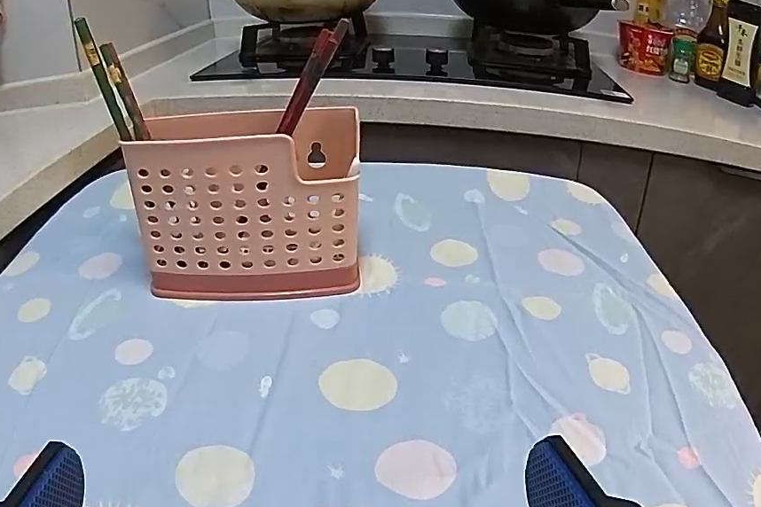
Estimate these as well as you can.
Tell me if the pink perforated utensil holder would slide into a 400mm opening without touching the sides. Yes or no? Yes
